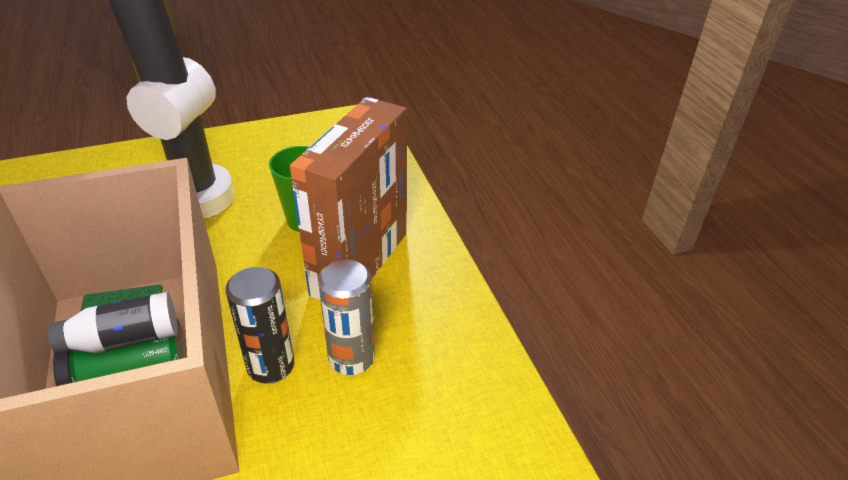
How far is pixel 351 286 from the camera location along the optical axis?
637 millimetres

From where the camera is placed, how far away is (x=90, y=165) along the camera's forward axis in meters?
1.001

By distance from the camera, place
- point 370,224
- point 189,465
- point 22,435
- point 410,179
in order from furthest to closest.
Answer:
point 410,179 → point 370,224 → point 189,465 → point 22,435

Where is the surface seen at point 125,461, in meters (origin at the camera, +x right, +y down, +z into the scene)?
(-0.261, 0.194, 0.568)

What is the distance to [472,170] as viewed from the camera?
2.335 m

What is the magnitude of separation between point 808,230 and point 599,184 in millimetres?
681

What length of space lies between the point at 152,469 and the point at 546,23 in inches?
122.77

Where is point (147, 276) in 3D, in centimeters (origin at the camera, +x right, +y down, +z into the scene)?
(-34.3, 4.5, 80.6)

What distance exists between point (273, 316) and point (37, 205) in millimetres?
295

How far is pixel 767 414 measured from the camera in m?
1.601

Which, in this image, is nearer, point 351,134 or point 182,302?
point 351,134

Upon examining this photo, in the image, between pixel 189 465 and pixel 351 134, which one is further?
pixel 351 134

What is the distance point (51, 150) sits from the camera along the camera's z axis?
2374 mm

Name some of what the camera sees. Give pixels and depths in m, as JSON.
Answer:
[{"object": "box", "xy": [353, 190], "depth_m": 0.702}, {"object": "can", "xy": [261, 324], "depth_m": 0.641}]

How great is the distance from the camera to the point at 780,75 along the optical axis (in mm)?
2921

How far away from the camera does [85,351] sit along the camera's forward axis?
0.614 metres

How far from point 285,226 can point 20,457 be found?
1.468 ft

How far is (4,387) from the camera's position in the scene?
1.959ft
